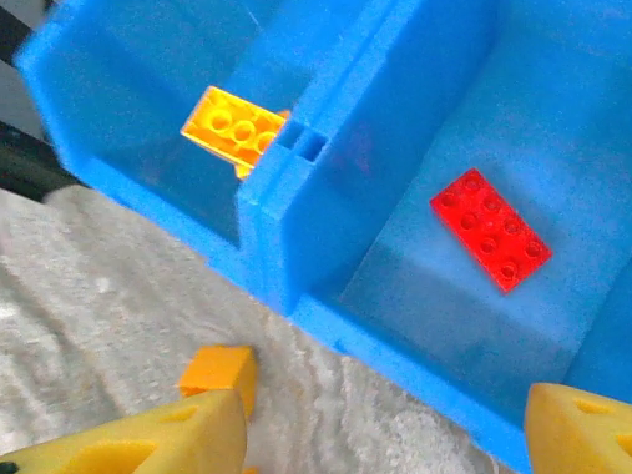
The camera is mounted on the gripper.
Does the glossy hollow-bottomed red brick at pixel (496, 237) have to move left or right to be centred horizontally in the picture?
Left.

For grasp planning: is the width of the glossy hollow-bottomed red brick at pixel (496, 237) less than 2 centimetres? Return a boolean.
False

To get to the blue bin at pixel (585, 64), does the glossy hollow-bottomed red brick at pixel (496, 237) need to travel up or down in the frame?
Up.

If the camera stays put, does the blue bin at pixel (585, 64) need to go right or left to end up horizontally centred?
Left.

